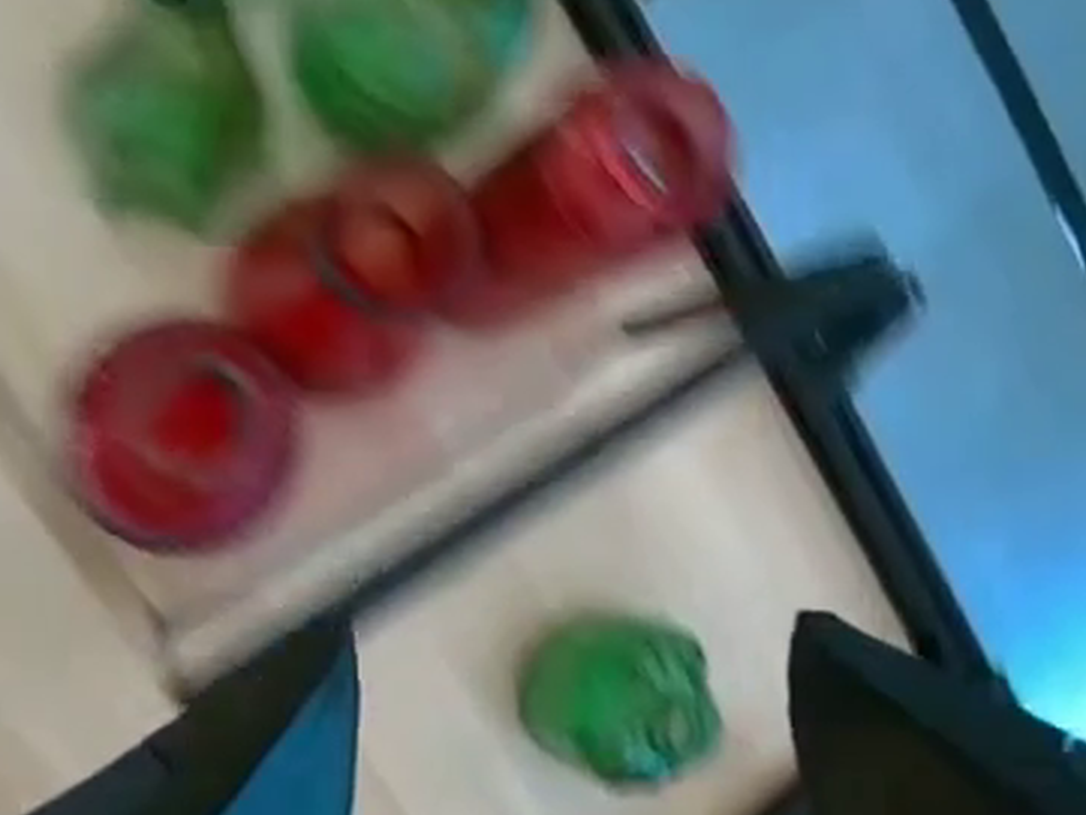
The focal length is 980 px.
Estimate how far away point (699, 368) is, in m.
0.43
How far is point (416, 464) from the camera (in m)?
0.35
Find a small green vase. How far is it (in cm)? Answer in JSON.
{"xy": [615, 699], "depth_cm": 36.6}
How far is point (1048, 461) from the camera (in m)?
1.24
